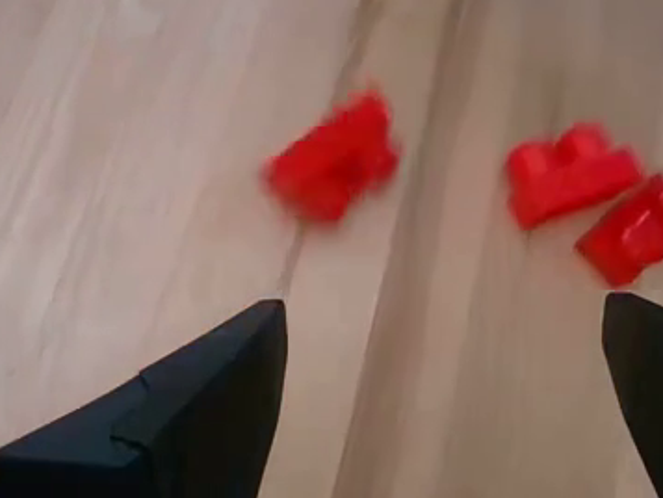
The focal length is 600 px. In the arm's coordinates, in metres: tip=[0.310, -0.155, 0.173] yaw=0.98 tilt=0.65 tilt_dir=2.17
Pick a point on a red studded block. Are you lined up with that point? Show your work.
Red studded block: pixel (337, 164)
Spot straight below the gripper: (300, 362)
Gap right in the image ≈ 0.009 m
Gap up in the image ≈ 0.088 m
Image right, in the arm's axes = (cos(yaw), sin(yaw)) = (cos(0.98), sin(0.98)) = (0.557, 0.830)
Image up, in the arm's axes = (-sin(yaw), cos(yaw)) = (-0.830, 0.557)
Move = gap right × image right + gap up × image up = 0.009 × (0.557, 0.830) + 0.088 × (-0.830, 0.557) = (-0.068, 0.056) m
New position = tip + move = (0.310, -0.155) + (-0.068, 0.056) = (0.242, -0.099) m
Distance to move = √((-0.068)² + 0.056²) = 0.088 m
Lined up (within 0.02 m)? 0.088 ≥ 0.02, so no
